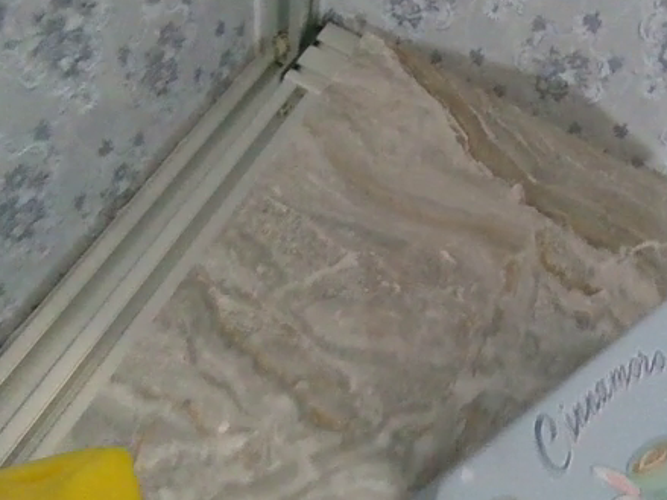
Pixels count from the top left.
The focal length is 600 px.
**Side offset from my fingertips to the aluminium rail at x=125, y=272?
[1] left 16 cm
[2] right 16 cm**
1

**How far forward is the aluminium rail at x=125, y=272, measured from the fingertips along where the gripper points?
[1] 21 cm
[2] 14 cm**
1

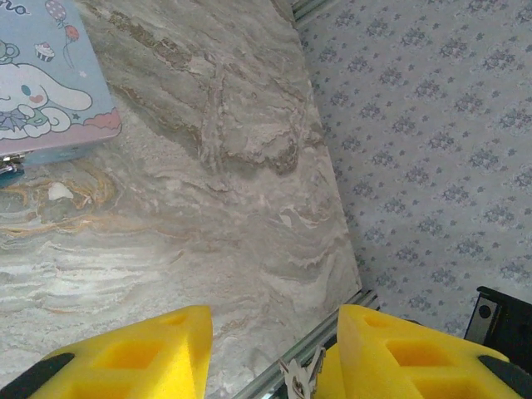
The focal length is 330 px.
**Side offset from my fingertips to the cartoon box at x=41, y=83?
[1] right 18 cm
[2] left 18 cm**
2

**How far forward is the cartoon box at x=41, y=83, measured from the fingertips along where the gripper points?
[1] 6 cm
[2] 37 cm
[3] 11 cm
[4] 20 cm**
4

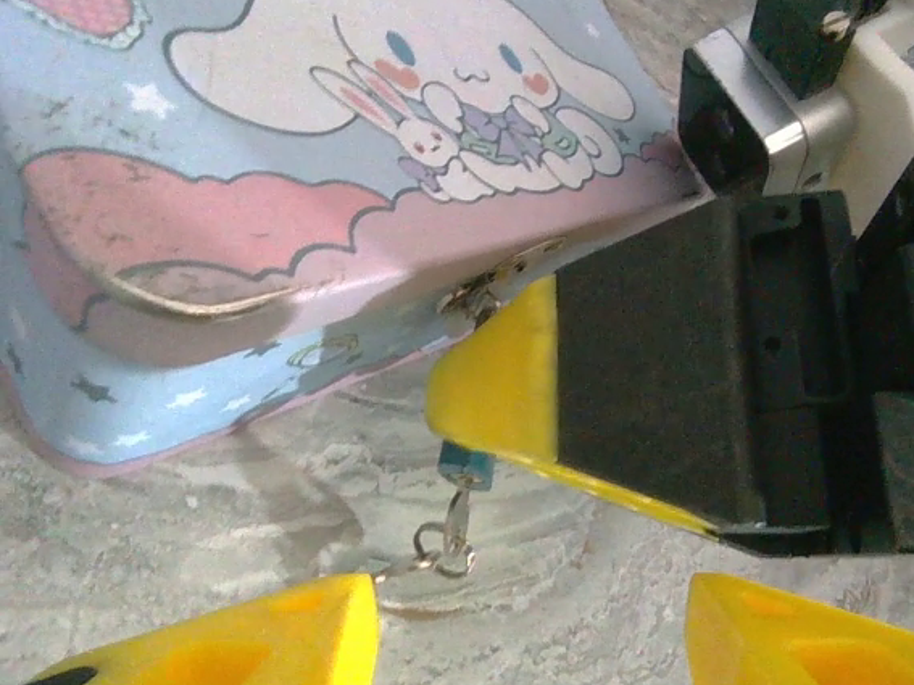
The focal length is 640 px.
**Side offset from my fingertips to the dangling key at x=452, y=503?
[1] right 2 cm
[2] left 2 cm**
2

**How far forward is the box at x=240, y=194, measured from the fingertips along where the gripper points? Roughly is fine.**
2 cm

